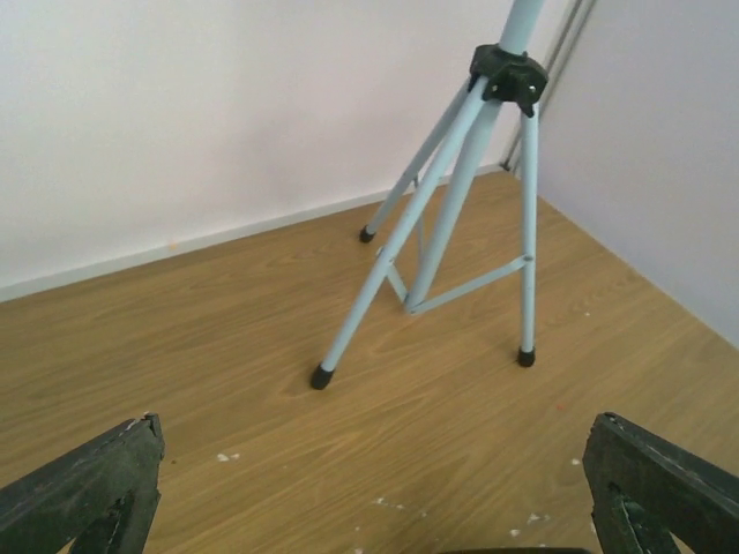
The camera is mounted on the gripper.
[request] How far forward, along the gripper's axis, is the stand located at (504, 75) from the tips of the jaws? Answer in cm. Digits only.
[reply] 27.1
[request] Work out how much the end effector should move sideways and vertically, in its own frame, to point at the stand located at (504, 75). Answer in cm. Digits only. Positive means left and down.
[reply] -9.3, -6.7
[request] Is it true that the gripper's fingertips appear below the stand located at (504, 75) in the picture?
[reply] yes
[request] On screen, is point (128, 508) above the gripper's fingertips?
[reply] no
